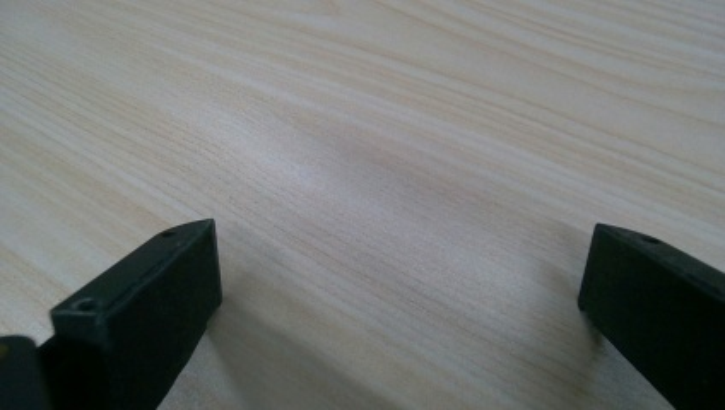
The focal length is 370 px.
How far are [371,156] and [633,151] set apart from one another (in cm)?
8.4

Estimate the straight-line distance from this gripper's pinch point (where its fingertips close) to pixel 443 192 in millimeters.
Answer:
19

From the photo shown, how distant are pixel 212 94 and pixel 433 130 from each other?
0.078 metres

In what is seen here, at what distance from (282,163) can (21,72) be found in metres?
0.108

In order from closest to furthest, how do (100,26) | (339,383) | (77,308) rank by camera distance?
(77,308)
(339,383)
(100,26)

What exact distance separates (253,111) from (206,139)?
0.060 feet

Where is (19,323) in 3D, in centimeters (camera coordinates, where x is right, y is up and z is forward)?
(-8.8, -3.1, 9.5)

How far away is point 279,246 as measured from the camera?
0.105 metres

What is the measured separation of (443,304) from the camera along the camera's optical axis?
97mm

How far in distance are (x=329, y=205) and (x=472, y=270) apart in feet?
0.147

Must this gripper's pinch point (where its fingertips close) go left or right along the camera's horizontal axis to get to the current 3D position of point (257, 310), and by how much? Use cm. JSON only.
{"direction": "left", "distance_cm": 3.6}

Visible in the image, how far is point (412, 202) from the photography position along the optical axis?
0.111m

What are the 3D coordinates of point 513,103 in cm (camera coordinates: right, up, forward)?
(5.3, 3.5, 12.8)

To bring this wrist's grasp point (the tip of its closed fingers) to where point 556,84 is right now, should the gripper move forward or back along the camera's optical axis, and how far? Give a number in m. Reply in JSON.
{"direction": "forward", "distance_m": 0.020}

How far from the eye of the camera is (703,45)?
14.1 centimetres

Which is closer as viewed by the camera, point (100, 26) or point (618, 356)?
point (618, 356)

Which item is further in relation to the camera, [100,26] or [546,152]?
[100,26]

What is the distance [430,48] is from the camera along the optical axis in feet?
0.462

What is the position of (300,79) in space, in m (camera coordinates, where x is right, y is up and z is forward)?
(-0.022, 0.045, 0.134)

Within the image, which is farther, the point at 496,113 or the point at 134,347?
the point at 496,113

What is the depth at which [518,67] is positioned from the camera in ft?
0.447

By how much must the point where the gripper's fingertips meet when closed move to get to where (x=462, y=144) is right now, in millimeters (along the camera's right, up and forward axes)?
(24, 26, 8)

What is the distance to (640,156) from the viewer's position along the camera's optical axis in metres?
0.118

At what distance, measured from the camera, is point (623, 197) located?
0.365 feet

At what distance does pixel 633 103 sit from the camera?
0.128 meters

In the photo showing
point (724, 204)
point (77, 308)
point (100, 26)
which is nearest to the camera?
point (77, 308)
